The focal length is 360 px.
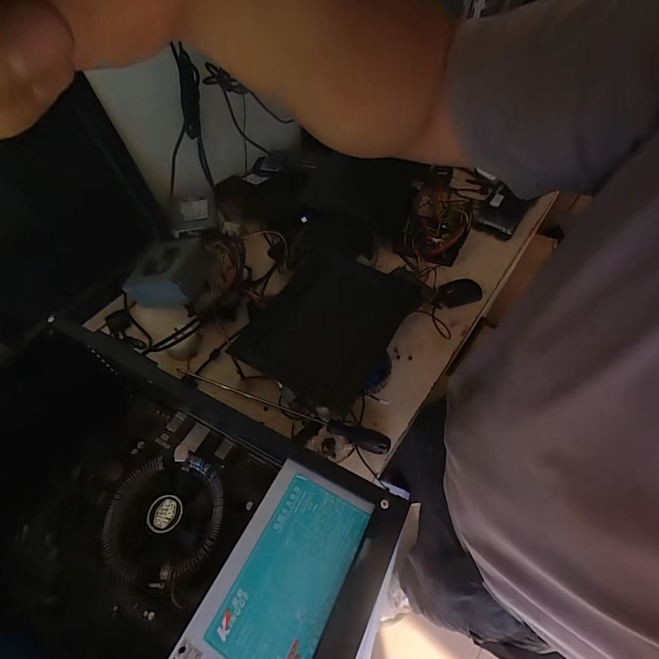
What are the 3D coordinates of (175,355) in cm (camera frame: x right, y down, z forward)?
(-28.3, 4.7, 65.7)

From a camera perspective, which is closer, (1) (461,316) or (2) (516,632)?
(2) (516,632)

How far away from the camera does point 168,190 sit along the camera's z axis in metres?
0.720

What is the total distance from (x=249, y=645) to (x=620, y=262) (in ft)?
0.970

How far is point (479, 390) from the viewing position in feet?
1.320

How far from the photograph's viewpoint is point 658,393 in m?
0.181

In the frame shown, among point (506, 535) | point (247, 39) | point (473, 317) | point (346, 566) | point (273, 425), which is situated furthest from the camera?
point (473, 317)

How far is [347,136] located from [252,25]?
0.406ft

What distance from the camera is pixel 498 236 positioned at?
0.825m

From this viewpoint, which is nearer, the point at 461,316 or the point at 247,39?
the point at 247,39

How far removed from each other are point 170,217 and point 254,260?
19.3 centimetres

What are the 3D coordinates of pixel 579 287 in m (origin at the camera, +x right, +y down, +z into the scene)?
(0.161, -0.027, 0.231)

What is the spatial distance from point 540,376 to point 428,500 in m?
0.397

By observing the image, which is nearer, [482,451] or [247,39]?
[247,39]

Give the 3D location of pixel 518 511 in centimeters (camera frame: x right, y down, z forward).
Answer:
(14.8, 14.2, 27.9)

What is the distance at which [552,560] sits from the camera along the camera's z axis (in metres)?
0.248

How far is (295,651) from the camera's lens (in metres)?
0.192

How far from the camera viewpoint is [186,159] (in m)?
0.769

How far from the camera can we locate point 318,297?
68.4 cm

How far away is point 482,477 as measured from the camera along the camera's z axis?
1.091ft

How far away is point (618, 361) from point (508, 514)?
16.7 centimetres

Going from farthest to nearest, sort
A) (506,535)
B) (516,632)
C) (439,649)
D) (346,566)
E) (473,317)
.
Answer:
(439,649) > (473,317) > (516,632) > (506,535) > (346,566)

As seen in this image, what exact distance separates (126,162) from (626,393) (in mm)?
767
